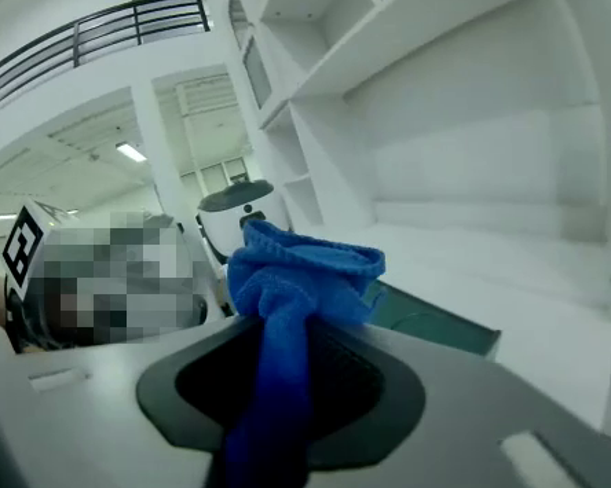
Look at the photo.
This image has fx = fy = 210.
Prompt: 26 cm: is the cloth located at 296,281 farther than that from the camera? Answer yes or no.
Response: No.

Prompt: Would the surface at 183,120 be farther from the viewpoint than the box located at 441,316? Answer yes or no.
Response: Yes.

Prompt: For this image, is the camera closer to the surface at 467,124 or not, when compared with the surface at 152,147? Answer yes or no.
Response: Yes.

Prompt: dist the box located at 441,316 to the cloth located at 296,281? I need it in centimetres.
Response: 22.3 cm.

Prompt: What depth does the camera see the surface at 443,158 at? I need it in centimetres.
Response: 50.1 cm.

Prompt: As seen in the photo, which lies farther from the camera: the surface at 242,165 or the surface at 132,55?
Response: The surface at 242,165.

Prompt: Depth reading at the surface at 135,110? I need it in centimetres.
Response: 129.0 cm.

